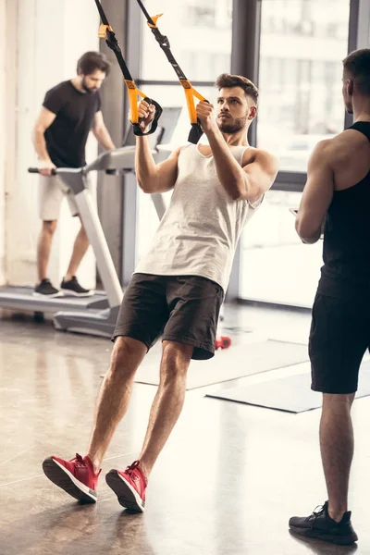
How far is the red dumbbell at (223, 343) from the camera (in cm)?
815.4
